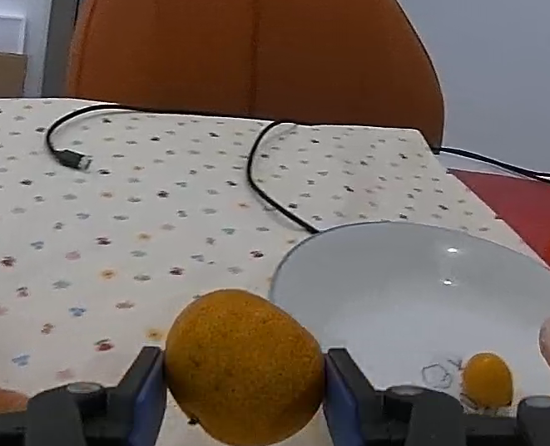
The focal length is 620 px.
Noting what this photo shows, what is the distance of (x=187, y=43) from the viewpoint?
619 mm

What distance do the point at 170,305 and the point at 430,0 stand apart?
1.387m

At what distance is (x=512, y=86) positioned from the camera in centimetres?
120.0

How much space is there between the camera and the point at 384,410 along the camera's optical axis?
0.109 meters

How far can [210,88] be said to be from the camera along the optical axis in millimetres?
655

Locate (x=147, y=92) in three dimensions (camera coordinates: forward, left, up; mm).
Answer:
(576, 121, 125)

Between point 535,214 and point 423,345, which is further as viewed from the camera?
point 535,214

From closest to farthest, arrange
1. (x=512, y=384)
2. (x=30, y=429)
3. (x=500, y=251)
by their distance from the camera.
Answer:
1. (x=30, y=429)
2. (x=512, y=384)
3. (x=500, y=251)

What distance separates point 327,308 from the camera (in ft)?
0.974

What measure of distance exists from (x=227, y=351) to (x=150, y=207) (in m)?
0.258

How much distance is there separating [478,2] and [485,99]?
0.230 metres

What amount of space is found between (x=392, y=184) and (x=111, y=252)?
26.2 centimetres

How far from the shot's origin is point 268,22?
0.696 metres

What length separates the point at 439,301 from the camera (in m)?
0.338

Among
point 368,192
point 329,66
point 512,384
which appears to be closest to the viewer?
point 512,384

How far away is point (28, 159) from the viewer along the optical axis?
0.402 metres

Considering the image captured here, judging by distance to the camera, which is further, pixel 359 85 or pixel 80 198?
pixel 359 85

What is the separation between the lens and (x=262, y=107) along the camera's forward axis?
71.8 centimetres

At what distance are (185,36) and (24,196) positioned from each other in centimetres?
32.1

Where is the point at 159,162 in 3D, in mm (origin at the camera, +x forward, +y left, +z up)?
(437, 83, 43)

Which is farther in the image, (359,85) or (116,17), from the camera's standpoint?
(359,85)

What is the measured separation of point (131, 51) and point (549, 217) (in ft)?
1.379

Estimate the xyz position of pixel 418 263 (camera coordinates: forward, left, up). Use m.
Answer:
(0.343, -0.081, -0.023)
